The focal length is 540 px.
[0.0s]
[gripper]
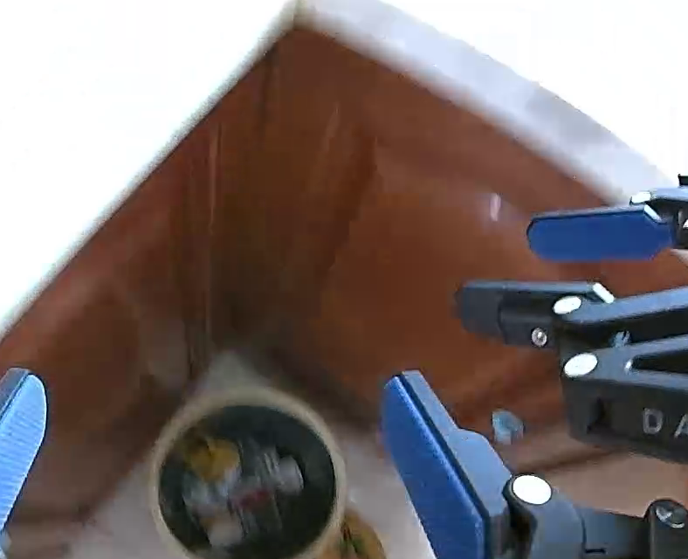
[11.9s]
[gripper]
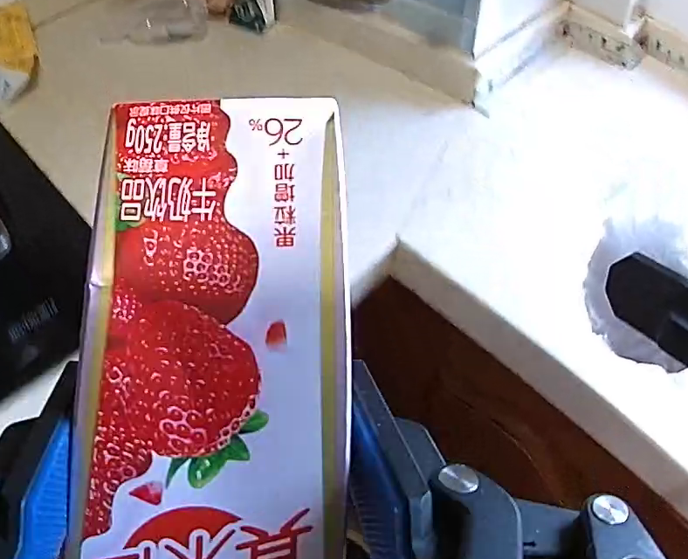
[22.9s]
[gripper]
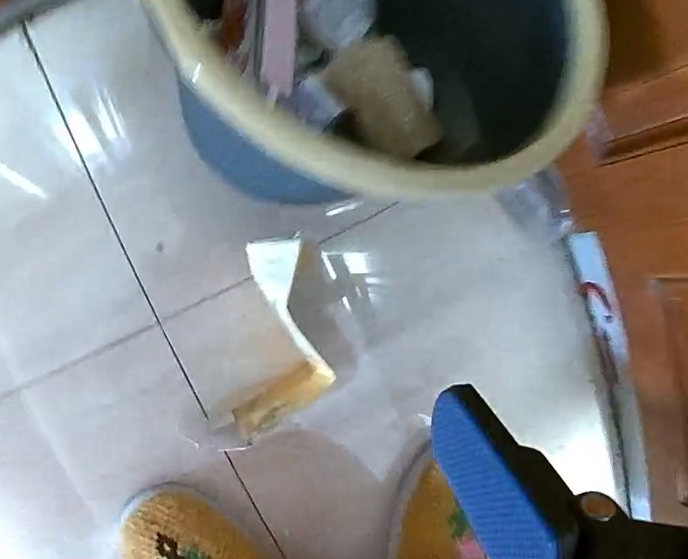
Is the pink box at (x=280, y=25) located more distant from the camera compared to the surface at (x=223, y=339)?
no
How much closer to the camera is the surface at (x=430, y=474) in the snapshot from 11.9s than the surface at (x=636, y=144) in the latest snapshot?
25.3 centimetres
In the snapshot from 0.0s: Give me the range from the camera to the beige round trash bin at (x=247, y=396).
around 65.8 centimetres
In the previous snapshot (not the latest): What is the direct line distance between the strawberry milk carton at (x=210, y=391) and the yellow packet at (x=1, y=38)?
around 62.2 centimetres
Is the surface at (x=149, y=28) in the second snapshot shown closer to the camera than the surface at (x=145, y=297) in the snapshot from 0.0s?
no
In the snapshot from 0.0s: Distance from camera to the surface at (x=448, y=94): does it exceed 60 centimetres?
no
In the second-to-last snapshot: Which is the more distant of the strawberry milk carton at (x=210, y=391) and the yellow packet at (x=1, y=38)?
the yellow packet
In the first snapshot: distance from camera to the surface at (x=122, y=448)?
around 61.3 centimetres
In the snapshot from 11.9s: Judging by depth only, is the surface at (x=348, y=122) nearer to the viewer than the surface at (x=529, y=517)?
no
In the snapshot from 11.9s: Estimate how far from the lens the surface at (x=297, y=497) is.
around 8.8 centimetres
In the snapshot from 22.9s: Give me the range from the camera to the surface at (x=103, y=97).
around 37.7 centimetres
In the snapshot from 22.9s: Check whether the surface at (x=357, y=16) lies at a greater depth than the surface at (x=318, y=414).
no
